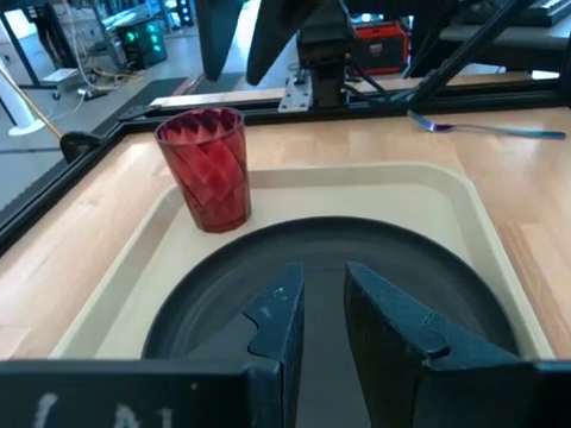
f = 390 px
what is distance of point <108, 21> to the camera
In millimeters, please. A rough figure will do. Number only.
4394

what is distance of point <422, 144> to the camera
In millimeters, please. A rough figure will do. Number only.
534

what is distance of point <344, 96> to the camera
In millimeters, please. A rough figure will do. Number only.
641

